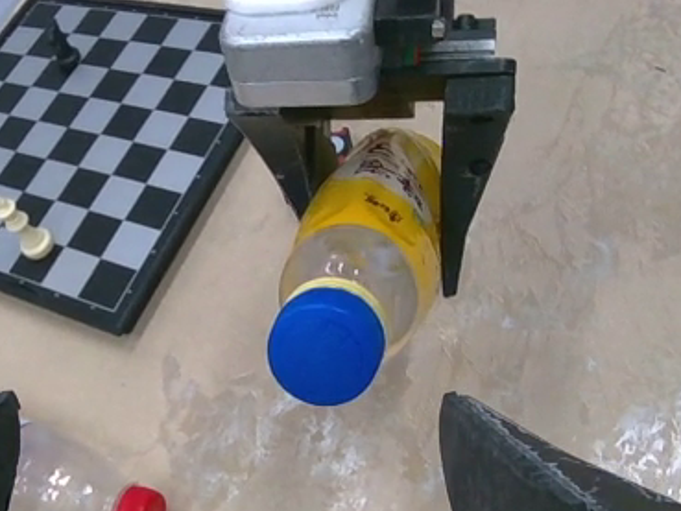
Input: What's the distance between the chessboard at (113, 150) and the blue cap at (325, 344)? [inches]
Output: The vector from the chessboard at (113, 150) to the blue cap at (325, 344) has a length of 17.6 inches.
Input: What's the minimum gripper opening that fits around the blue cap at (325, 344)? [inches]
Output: A grasp on the blue cap at (325, 344) requires a jaw opening of about 1.2 inches.
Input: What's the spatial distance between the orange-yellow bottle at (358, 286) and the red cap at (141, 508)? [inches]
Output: The direct distance between the orange-yellow bottle at (358, 286) and the red cap at (141, 508) works out to 10.3 inches.
